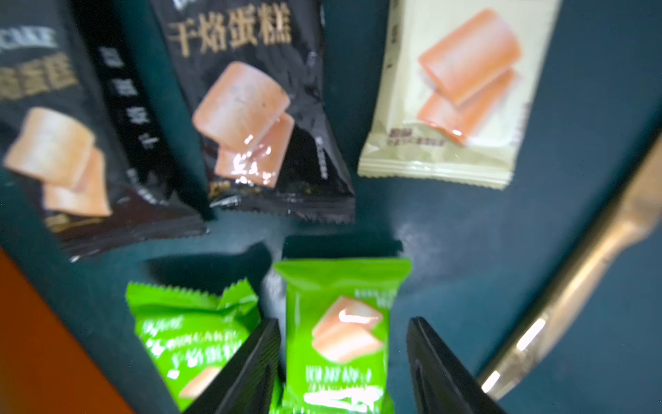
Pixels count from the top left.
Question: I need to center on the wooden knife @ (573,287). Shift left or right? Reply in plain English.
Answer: The wooden knife @ (573,287) is positioned to the gripper's right.

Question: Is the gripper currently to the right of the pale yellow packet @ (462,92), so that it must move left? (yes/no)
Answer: No

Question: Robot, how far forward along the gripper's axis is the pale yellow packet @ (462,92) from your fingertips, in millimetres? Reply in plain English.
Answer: In the pointing direction, the distance still to close between the jaws and the pale yellow packet @ (462,92) is 14 mm.

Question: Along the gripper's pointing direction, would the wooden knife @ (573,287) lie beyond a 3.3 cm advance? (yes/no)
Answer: No

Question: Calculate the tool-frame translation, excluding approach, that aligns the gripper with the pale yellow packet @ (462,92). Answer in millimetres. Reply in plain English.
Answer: To line the gripper up with the pale yellow packet @ (462,92) in its own frame, it should move 33 mm right and 84 mm up.

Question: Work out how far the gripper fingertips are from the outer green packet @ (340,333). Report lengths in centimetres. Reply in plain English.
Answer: From the fingertips, the distance to the outer green packet @ (340,333) comes to 0.3 cm.

